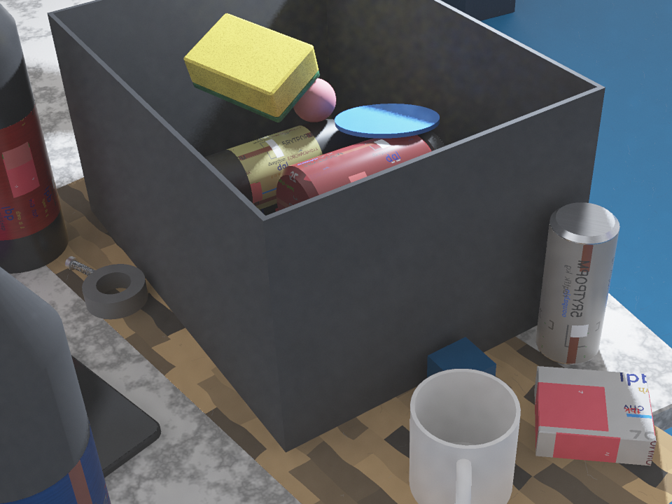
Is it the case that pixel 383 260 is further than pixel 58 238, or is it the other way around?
pixel 58 238

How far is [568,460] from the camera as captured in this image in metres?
0.754

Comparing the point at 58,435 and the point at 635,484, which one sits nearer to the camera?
the point at 58,435

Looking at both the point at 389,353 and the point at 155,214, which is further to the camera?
the point at 155,214

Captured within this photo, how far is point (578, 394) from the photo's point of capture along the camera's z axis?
0.769 meters

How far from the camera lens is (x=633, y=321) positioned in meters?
0.876

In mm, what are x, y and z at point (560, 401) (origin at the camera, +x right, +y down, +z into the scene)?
(172, 115, 764)

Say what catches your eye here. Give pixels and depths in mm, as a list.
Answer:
- ball [316,102]: 888 mm

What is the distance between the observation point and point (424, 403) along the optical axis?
724mm

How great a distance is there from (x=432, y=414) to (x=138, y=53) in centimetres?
47.4

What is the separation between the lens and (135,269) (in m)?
0.928

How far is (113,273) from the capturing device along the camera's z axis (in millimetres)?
926

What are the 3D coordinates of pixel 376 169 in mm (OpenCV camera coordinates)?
(34, -68, 817)

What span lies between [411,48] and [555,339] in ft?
1.054

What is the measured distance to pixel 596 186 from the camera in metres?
2.450

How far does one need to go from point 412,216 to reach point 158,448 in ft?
0.890

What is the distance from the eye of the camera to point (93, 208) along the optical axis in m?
1.030

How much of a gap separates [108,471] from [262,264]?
219mm
